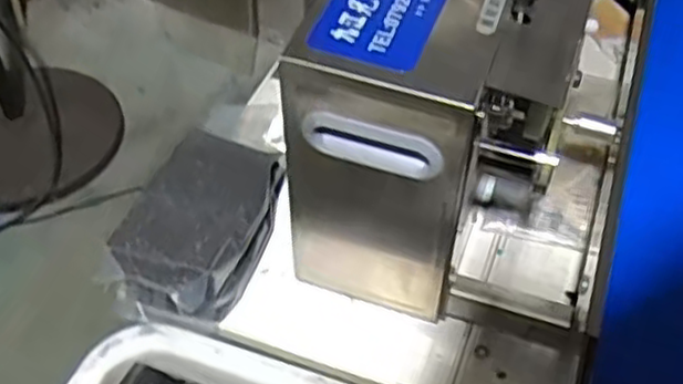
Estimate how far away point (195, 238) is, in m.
0.656
